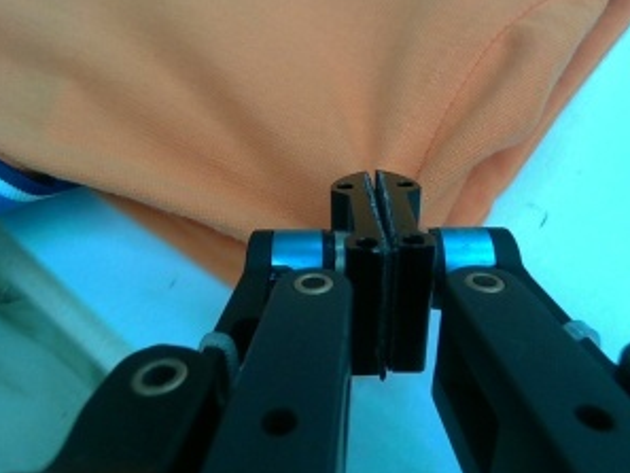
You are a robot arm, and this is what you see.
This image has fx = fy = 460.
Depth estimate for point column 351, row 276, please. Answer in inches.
Its depth is about 3.4 inches.
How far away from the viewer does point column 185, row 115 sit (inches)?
Maybe 6.0 inches.
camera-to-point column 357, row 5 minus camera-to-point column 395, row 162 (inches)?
That's about 1.6 inches.
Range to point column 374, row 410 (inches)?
Looks like 4.4 inches.
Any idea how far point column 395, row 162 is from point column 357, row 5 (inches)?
About 3.0 inches.
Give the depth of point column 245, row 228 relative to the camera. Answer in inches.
Roughly 4.9 inches.
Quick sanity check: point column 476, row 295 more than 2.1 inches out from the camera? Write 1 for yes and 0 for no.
1
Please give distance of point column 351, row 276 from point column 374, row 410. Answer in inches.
roughly 1.7 inches
